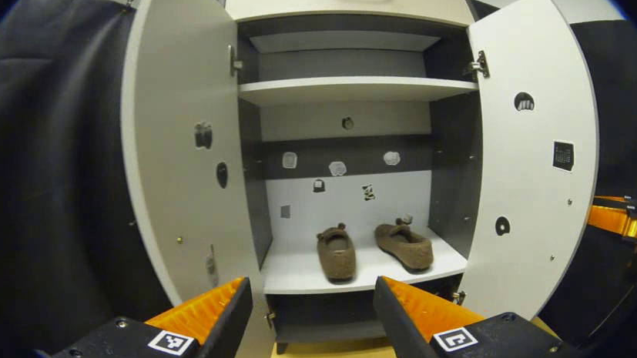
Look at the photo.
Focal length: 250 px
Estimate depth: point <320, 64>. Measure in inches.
Depth: 24.0 inches.
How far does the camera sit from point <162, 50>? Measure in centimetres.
16.1 centimetres, roughly.
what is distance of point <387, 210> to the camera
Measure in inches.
28.0 inches, roughly.
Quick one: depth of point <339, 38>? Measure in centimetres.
It's 49.5 centimetres away.
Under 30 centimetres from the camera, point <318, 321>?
No.
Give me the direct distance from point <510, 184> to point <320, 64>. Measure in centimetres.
Approximately 56.5 centimetres.
